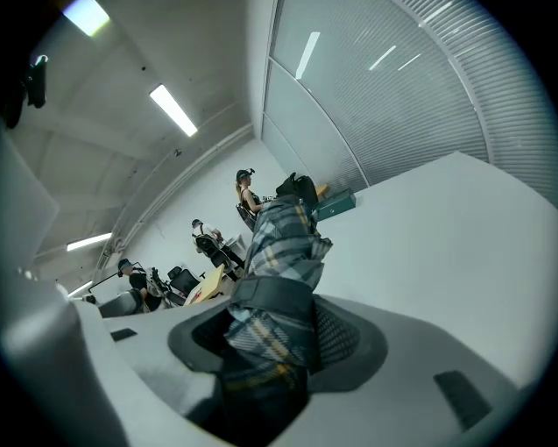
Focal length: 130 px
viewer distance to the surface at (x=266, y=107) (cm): 169
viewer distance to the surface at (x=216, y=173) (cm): 284
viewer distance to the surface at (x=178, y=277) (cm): 210
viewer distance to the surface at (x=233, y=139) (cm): 253
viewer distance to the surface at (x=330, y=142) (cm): 124
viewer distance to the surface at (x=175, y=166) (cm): 257
